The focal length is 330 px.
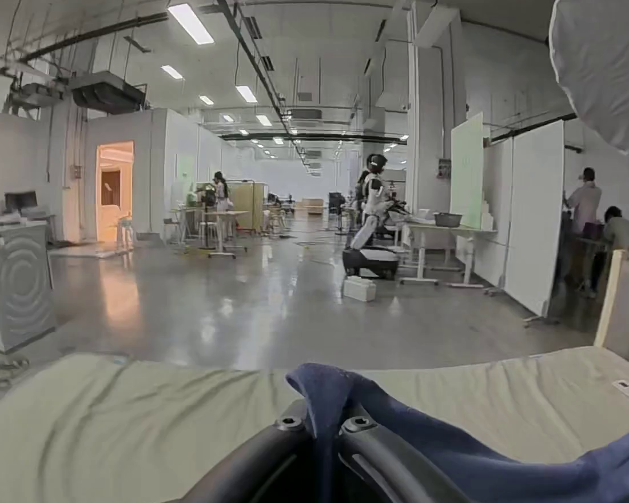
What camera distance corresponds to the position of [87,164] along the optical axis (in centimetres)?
608.8

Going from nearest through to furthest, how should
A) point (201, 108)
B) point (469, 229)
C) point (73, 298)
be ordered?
1. point (73, 298)
2. point (469, 229)
3. point (201, 108)

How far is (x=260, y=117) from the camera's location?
24.370 ft

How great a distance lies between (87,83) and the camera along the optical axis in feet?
15.79

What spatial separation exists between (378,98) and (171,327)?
6801 millimetres

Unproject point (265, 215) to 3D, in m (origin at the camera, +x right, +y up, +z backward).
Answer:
(-1.108, 0.802, -7.216)

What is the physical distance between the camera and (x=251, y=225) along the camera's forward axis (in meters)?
7.23

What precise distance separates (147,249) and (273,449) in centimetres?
646.6

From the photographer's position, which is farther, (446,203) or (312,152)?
(312,152)

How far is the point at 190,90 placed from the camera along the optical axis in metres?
6.97

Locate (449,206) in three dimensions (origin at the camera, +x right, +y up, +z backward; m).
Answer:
(2.476, 0.840, -5.642)

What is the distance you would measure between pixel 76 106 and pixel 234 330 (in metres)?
6.98

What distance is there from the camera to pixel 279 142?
24.314 ft

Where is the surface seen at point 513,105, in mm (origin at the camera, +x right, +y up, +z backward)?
(4654, 3499, -6271)

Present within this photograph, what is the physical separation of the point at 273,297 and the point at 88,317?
5.884 feet

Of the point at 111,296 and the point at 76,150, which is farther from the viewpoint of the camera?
the point at 76,150

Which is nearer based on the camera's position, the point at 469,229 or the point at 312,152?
the point at 469,229

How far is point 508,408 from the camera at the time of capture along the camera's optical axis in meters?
0.67

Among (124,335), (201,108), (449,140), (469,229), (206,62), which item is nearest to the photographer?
(124,335)

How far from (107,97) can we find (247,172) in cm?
362.2

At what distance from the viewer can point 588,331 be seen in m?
2.16

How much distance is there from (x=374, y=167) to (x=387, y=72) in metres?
3.95

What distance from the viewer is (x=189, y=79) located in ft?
22.23
